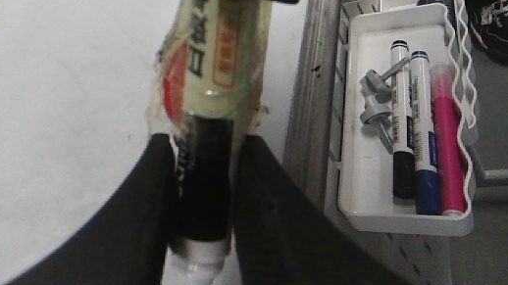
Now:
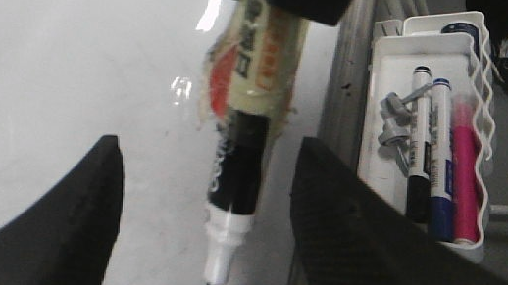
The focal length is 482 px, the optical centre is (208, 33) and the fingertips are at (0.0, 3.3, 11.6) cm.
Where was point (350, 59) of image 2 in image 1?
[318, 40]
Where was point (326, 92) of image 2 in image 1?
[295, 77]
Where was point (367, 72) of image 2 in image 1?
[336, 52]
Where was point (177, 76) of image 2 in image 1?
[138, 76]
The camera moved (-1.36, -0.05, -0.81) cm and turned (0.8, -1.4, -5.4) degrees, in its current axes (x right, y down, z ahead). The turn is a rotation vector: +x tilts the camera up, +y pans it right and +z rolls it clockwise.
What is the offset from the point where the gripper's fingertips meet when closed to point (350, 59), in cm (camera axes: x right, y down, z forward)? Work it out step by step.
In image 1: (318, 40)
Lens distortion: small
With the camera's turn undone = (318, 40) rotated by (-0.8, 1.4, 5.4) degrees = (329, 58)
Disparity in x = 329 − 350 = -21 px
Pixels from centre = 329 − 208 = 121 px
Depth = (focal length × move right − pixels from centre × move ahead) / disparity = (482 × (-1.36) − 121 × (-0.81)) / (-21) = (-655.52 − (-98.01)) / (-21) = -557.51 / (-21) = 26.5 cm
Right of the camera = (x − centre x) × depth / focal length = (350 − 208) × 26.5 / 482 = 7.8 cm
Down from the camera = (y − centre y) × depth / focal length = (59 − 33) × 26.5 / 482 = 1.4 cm
From the fingertips = (right, down, depth) − fingertips = (7.8, 1.4, 26.5) − (0.0, 3.3, 11.6) = (7.8, -1.9, 14.9) cm
Between the fingers? no
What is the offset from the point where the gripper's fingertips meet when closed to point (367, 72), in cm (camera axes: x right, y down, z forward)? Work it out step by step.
In image 1: (336, 52)
Lens distortion: small
With the camera's turn undone = (336, 52) rotated by (-0.8, 1.4, 5.4) degrees = (346, 72)
Disparity in x = 346 − 367 = -21 px
Pixels from centre = 346 − 208 = 138 px
Depth = (focal length × move right − pixels from centre × move ahead) / disparity = (482 × (-1.36) − 138 × (-0.81)) / (-21) = (-655.52 − (-111.78)) / (-21) = -543.74 / (-21) = 25.9 cm
Right of the camera = (x − centre x) × depth / focal length = (367 − 208) × 25.9 / 482 = 8.5 cm
Down from the camera = (y − centre y) × depth / focal length = (72 − 33) × 25.9 / 482 = 2.1 cm
From the fingertips = (right, down, depth) − fingertips = (8.5, 2.1, 25.9) − (0.0, 3.3, 11.6) = (8.5, -1.2, 14.3) cm
Between the fingers? no
